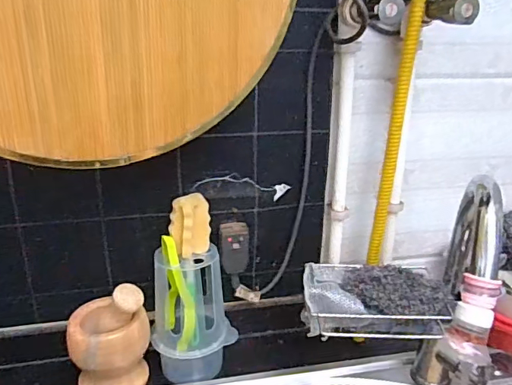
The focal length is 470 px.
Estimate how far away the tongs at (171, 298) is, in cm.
62.8
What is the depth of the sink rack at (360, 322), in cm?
60.2
